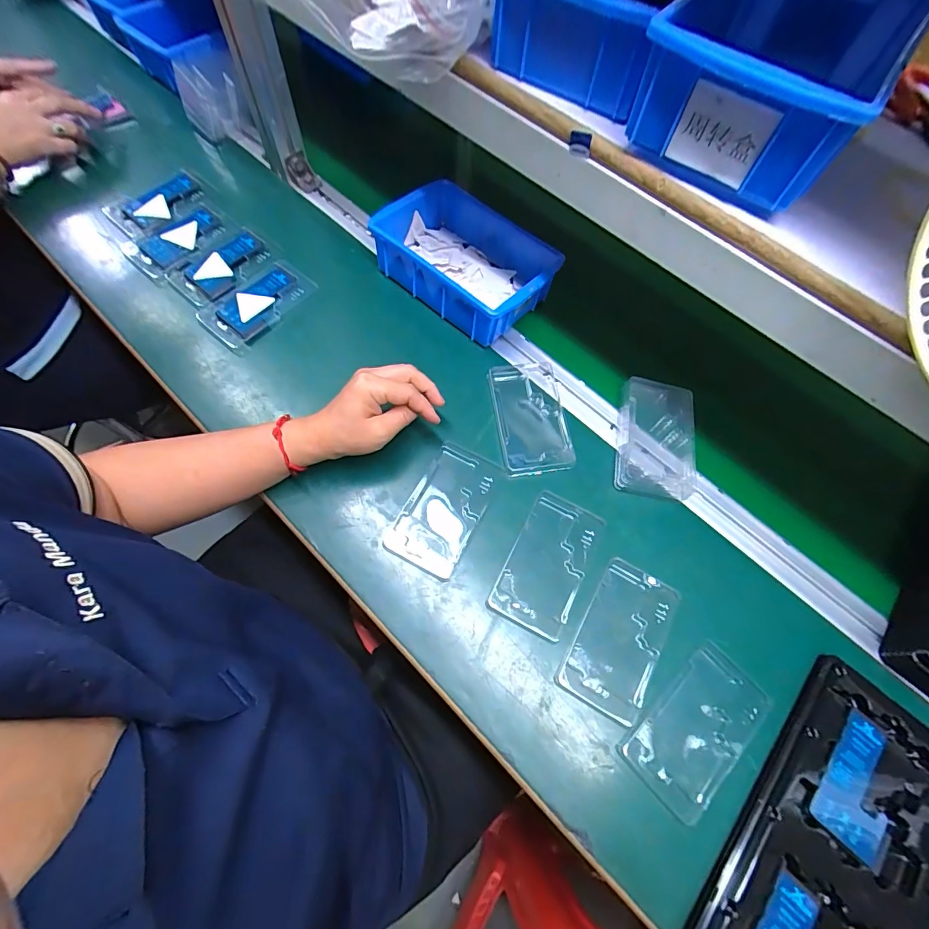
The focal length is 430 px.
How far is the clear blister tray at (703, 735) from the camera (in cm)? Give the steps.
Edge pixels: (746, 675), (653, 792)
Real size ≈ 12.6 cm
Apparent size = √((746 - 653)² + (792 - 675)²) = 149 px
Distance from the camera = focal length · real size / apparent size = 430 · 12.6 / 149 = 36.4 cm
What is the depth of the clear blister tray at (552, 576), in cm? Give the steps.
Edge pixels: (578, 507), (519, 626)
Real size ≈ 12.7 cm
Apparent size = √((578 - 519)² + (626 - 507)²) = 133 px
Distance from the camera = focal length · real size / apparent size = 430 · 12.7 / 133 = 41.1 cm
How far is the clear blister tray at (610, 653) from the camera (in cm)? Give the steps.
Edge pixels: (655, 577), (594, 709)
Real size ≈ 13.1 cm
Apparent size = √((655 - 594)² + (709 - 577)²) = 145 px
Distance from the camera = focal length · real size / apparent size = 430 · 13.1 / 145 = 38.8 cm
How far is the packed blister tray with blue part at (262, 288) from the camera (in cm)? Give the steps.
Edge pixels: (214, 336), (302, 275)
Real size ≈ 13.0 cm
Apparent size = √((302 - 214)² + (336 - 275)²) = 107 px
Distance from the camera = focal length · real size / apparent size = 430 · 13.0 / 107 = 52.2 cm
